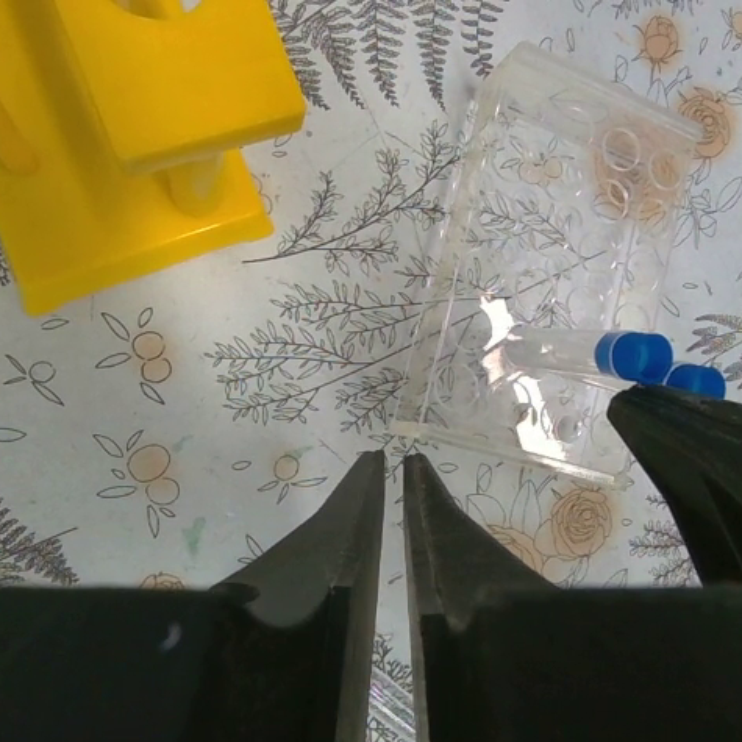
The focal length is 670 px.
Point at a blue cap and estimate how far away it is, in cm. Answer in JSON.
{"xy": [633, 355], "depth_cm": 16.3}
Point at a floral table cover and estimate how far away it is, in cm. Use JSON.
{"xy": [100, 444], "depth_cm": 20.6}
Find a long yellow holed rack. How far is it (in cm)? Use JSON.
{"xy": [110, 97], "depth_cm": 12.4}
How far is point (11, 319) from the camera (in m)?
0.20
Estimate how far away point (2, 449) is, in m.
0.20
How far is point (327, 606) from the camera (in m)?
0.07
